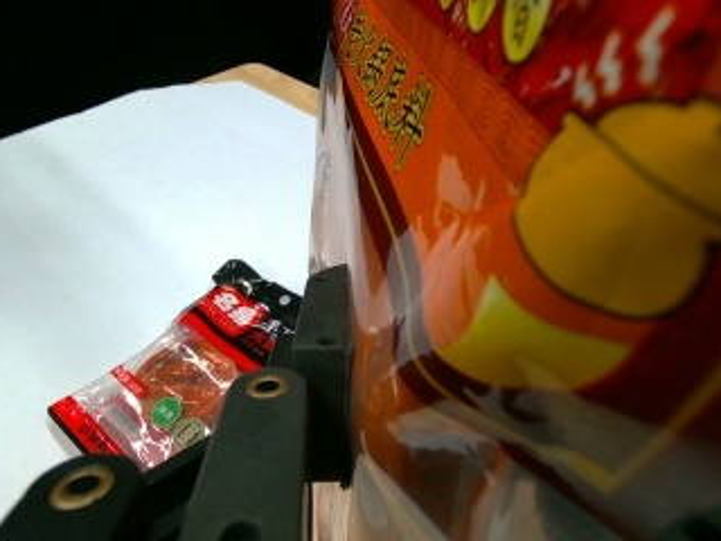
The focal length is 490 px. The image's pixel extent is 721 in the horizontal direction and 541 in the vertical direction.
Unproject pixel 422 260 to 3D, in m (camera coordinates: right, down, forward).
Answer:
(0.009, -0.001, 0.070)

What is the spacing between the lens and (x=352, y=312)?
95mm

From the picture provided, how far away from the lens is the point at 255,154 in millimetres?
503

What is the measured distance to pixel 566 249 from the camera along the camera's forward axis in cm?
4.4

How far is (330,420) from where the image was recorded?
8.3 cm

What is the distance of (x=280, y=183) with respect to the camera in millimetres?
464

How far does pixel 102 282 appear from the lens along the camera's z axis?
14.66 inches

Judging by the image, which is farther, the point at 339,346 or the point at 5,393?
the point at 5,393

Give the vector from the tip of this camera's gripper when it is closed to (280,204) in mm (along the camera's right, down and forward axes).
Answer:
(-80, -66, 328)

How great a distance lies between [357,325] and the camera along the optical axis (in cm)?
9.1

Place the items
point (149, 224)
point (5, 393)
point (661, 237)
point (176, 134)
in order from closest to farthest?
point (661, 237), point (5, 393), point (149, 224), point (176, 134)

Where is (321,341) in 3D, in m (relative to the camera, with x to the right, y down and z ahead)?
(-0.007, 0.013, 0.087)

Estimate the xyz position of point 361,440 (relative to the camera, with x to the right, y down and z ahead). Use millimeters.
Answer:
(0, 28, 81)

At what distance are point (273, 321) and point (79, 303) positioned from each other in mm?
150

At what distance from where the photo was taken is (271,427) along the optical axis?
67 mm

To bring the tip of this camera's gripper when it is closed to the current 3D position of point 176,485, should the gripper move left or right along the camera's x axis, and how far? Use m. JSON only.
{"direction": "left", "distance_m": 0.034}

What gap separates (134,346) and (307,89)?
43.4 centimetres

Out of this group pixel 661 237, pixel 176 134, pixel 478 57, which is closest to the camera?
pixel 661 237

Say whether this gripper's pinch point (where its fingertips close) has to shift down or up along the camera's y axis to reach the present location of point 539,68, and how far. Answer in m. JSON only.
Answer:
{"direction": "up", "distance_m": 0.028}

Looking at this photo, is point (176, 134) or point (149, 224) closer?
point (149, 224)

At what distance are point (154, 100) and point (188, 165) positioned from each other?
16.9 cm

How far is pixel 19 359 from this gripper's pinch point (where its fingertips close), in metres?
0.319

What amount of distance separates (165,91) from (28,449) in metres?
0.474

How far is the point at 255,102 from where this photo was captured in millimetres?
590

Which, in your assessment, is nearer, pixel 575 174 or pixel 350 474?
pixel 575 174

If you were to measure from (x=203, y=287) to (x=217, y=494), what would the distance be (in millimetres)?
329

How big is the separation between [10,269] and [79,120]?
25.3 centimetres
